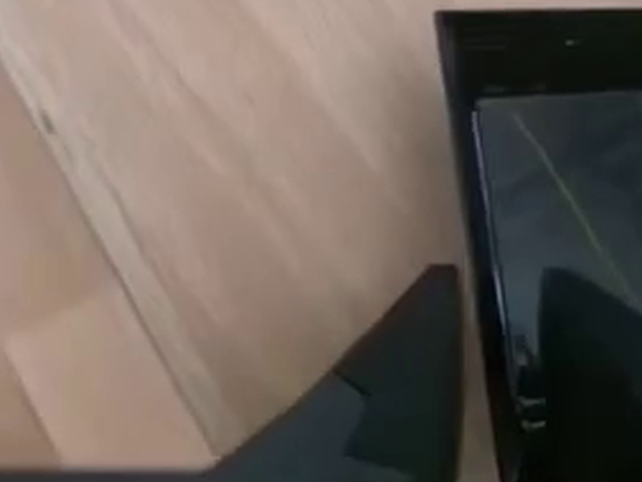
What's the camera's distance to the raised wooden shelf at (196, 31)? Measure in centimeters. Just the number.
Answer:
12.0
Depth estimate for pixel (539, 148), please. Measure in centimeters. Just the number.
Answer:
11.6
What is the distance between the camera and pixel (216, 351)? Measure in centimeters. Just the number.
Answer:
11.6
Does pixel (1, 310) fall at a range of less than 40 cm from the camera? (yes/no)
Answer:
Yes.
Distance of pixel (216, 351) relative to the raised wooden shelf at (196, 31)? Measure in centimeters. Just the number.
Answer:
4.5
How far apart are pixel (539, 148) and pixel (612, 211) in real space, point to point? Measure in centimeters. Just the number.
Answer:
1.4
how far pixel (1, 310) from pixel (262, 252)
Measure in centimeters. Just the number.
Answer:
15.7
